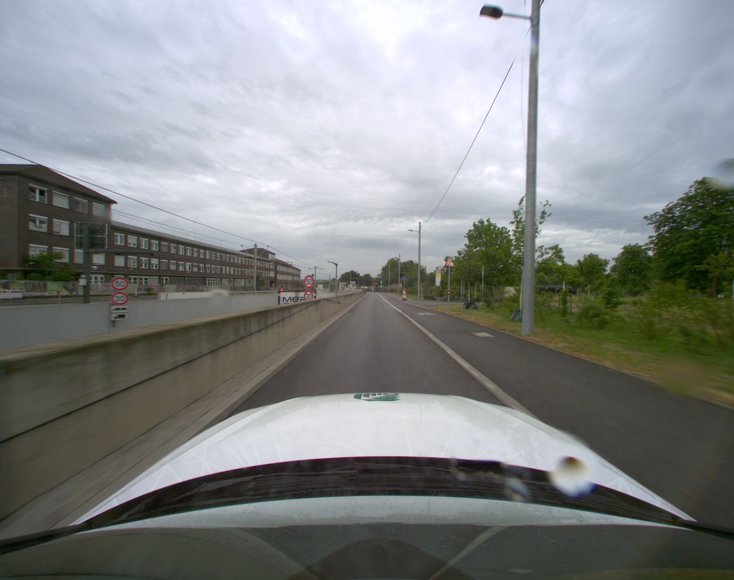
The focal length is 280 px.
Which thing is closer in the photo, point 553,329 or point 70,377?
point 70,377

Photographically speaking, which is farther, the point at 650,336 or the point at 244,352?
the point at 650,336

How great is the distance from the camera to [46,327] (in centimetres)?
1012

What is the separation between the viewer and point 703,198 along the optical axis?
2830cm

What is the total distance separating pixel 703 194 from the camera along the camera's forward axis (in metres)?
28.1

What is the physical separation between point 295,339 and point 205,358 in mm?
4023

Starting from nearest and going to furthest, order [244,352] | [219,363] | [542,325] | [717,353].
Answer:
[219,363]
[244,352]
[717,353]
[542,325]

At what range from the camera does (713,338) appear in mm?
7377

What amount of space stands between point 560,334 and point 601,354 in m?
2.53

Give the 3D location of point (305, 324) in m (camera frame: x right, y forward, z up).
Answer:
(-2.06, 9.30, -1.13)

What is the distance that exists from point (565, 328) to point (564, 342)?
10.2 feet

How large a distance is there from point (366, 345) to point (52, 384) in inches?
232

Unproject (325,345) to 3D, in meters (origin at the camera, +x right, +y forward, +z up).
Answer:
(-1.13, 7.56, -1.49)

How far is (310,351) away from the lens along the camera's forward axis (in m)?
6.88

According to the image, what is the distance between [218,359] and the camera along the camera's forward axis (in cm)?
409

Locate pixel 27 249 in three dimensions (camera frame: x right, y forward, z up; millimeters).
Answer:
(-43329, 36356, 5156)

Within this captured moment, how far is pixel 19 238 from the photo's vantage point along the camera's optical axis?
3558 cm

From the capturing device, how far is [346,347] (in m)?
7.19

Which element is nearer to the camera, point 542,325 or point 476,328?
point 476,328

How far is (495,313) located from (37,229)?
2198 inches

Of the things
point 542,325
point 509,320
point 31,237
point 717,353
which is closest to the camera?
point 717,353

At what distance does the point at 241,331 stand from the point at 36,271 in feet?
171

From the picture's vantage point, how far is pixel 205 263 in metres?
76.0
